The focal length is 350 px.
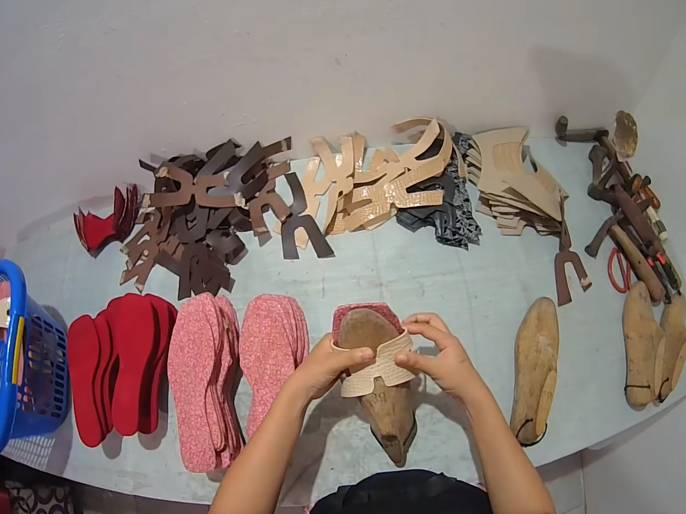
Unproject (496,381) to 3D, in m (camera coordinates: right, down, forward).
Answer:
(0.250, 0.200, 0.495)

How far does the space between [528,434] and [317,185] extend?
1.977 ft

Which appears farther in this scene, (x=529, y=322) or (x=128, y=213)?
(x=128, y=213)

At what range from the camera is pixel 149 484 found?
0.453 meters

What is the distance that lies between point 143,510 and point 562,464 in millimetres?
1762

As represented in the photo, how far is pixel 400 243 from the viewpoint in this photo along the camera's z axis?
24.72 inches

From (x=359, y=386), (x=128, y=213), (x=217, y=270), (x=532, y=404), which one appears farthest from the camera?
(x=128, y=213)

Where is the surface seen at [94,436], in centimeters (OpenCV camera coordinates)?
(-44.5, 30.6, 42.8)

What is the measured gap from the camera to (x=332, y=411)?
50.8 centimetres

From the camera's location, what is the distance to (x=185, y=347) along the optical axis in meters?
0.491

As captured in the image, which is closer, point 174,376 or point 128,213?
point 174,376

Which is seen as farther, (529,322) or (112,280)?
(112,280)

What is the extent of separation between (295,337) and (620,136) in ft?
2.432

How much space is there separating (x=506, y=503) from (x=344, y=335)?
0.281 meters

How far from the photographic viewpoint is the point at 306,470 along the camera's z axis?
46.3 cm

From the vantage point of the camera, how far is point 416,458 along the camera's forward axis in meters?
0.461

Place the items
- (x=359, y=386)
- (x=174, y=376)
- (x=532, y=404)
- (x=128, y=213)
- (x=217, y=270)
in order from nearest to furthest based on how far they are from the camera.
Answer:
1. (x=359, y=386)
2. (x=532, y=404)
3. (x=174, y=376)
4. (x=217, y=270)
5. (x=128, y=213)

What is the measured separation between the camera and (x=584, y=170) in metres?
0.686

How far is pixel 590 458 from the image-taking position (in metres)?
0.885

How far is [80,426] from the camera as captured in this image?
431 millimetres

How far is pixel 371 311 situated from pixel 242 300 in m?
0.325

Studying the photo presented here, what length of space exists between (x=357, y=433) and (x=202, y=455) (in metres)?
0.242

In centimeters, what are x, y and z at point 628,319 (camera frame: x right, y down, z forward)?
(55.3, 11.1, 49.0)
